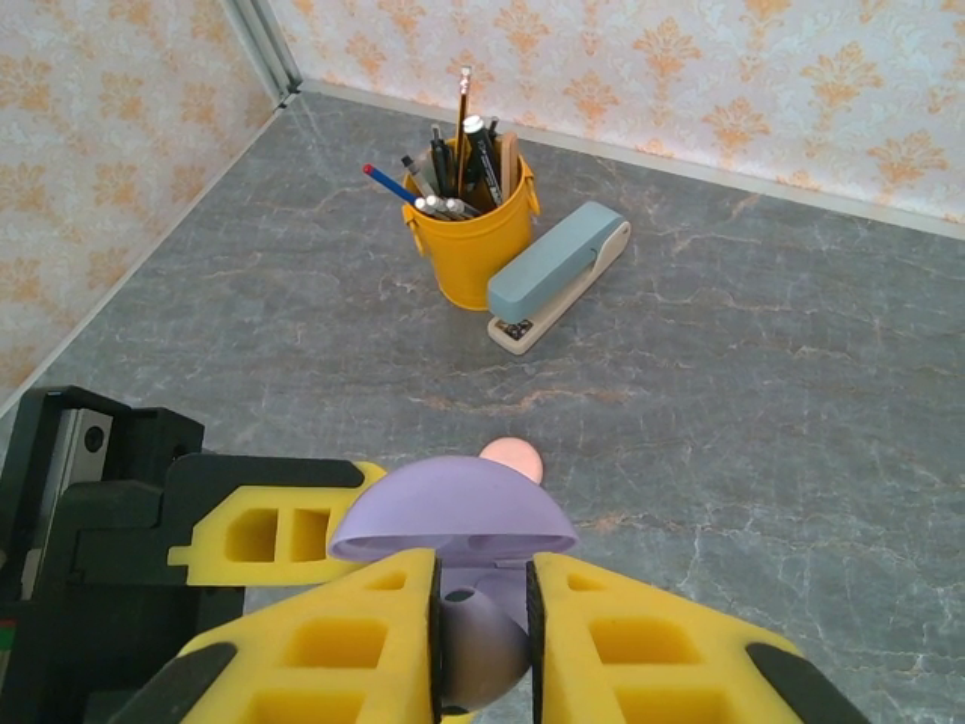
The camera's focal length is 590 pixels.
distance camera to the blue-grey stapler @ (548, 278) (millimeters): 460
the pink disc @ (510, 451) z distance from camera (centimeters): 43.3
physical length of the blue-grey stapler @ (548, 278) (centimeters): 14.6
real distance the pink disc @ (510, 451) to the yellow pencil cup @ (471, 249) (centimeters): 15.6
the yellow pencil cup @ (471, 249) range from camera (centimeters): 45.4
